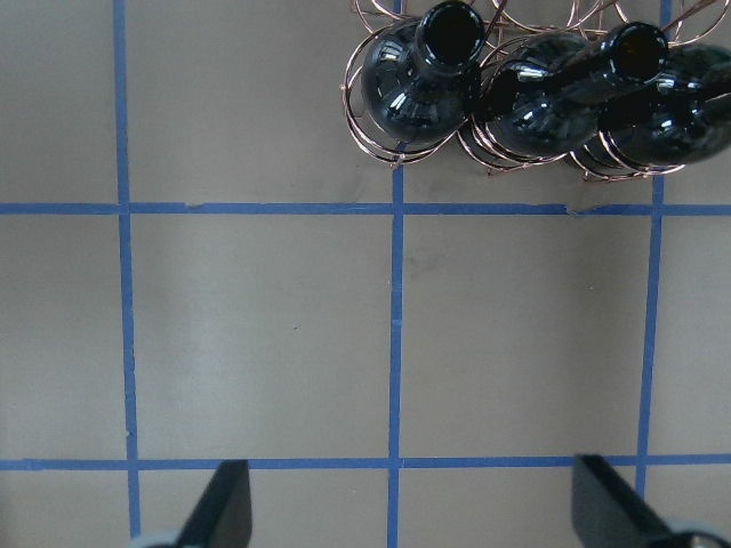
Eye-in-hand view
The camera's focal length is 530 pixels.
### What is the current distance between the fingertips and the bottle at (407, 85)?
about 21.4 cm

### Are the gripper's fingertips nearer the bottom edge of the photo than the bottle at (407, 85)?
yes

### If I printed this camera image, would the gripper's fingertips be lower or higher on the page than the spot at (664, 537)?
higher

